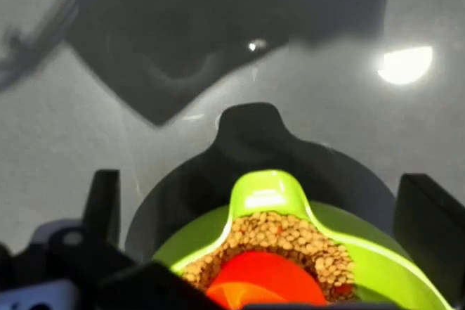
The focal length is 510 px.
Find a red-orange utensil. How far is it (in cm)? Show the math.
Pixel: (274, 273)
Opposite edges: (210, 283), (311, 275)
Span in pixels = √((311 - 210)² + (283 - 275)²) = 101 px
Physical span ≈ 6.2 cm
Distance from the camera = focal length × physical span / span in pixels = 510 × 6.2 / 101 = 31.3 cm
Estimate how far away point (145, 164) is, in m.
0.33
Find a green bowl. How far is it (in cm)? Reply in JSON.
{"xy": [379, 271], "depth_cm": 31.6}
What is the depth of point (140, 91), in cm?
31.8
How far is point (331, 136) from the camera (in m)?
0.32
